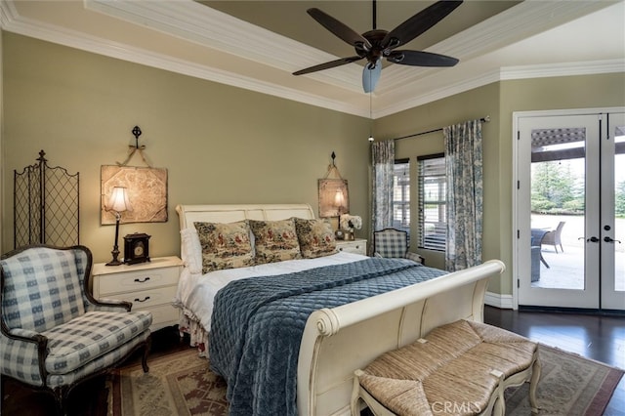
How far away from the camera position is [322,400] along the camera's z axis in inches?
62.2

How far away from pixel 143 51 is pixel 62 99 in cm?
94

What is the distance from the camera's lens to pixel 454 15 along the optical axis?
3072 mm

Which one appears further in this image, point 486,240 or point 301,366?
point 486,240

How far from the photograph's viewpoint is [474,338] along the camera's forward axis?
1955 millimetres

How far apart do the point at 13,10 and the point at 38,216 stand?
180 centimetres

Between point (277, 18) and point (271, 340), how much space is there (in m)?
3.10

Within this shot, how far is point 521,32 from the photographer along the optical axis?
3.02 metres

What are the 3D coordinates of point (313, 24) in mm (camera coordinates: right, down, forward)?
(16, -1963, 3225)

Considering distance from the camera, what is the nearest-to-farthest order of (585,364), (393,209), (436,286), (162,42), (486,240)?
(436,286) → (585,364) → (162,42) → (486,240) → (393,209)

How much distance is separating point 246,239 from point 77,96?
2.18 meters

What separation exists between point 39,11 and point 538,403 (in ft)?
16.5

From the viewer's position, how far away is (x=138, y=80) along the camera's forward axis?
3.28 m

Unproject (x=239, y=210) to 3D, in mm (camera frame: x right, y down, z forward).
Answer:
(-913, 31, 3775)

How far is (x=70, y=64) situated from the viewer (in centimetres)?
295

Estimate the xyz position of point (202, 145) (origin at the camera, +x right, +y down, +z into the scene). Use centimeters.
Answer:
(-135, -76, 370)

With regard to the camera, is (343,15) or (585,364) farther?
(343,15)

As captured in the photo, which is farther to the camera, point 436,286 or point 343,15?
point 343,15

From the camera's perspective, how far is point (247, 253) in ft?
10.2

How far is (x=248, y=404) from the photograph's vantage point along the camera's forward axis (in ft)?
5.60

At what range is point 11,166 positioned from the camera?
2695 millimetres

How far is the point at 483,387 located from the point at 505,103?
3.58 meters

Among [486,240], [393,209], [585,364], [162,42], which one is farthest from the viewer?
[393,209]
